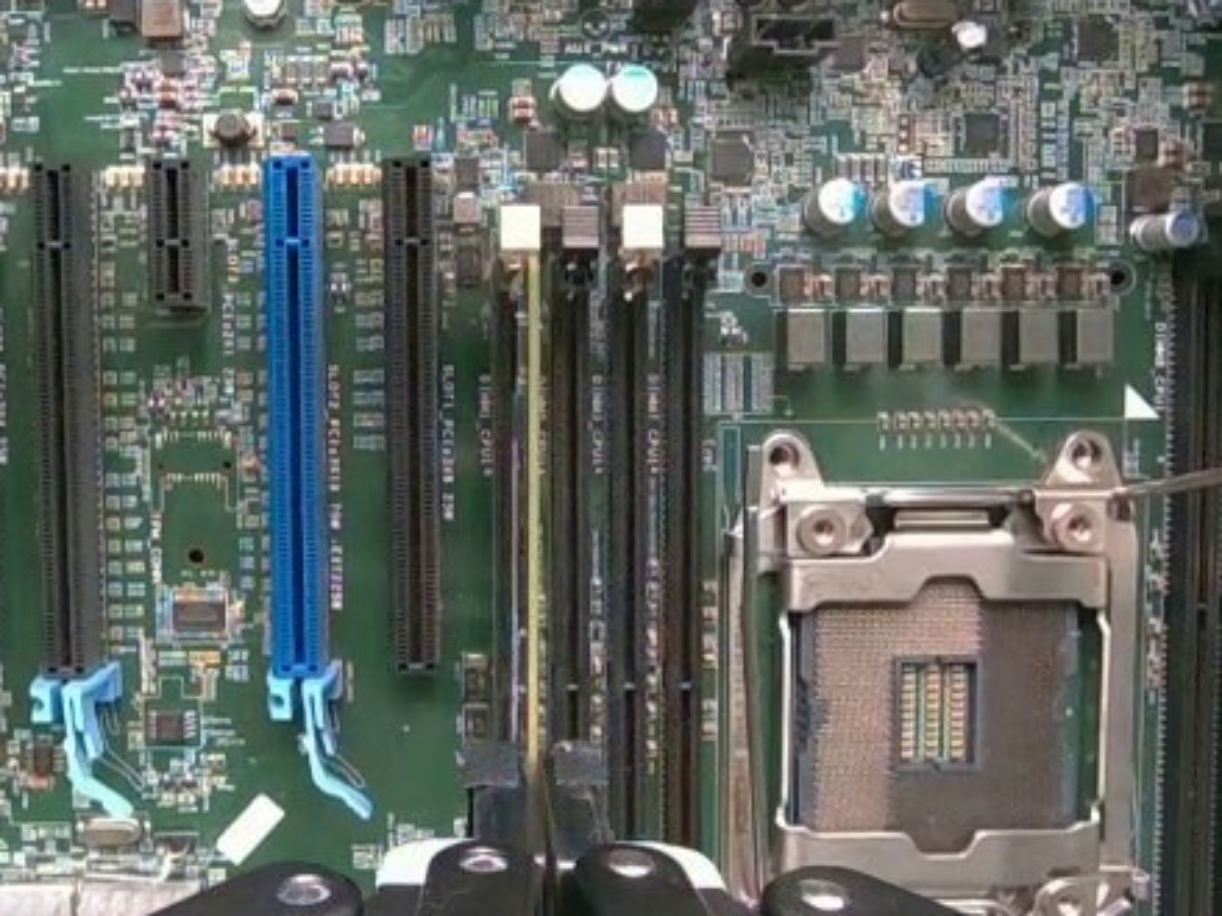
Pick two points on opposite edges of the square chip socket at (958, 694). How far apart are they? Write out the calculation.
Physical span: about 7.5 cm
Opposite edges: (736, 694), (1137, 694)
Span in the image = 1137 - 736 = 401 px
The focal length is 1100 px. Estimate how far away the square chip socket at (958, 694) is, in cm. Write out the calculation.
Depth = focal length * physical span / span in the image = 1100 * 7.5 / 401 = 20.6 cm
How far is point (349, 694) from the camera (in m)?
0.20
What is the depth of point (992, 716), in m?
0.20
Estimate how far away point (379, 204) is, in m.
0.20
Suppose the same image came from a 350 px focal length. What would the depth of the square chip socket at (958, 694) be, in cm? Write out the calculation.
Depth = focal length * physical span / span in the image = 350 * 7.5 / 401 = 6.5 cm
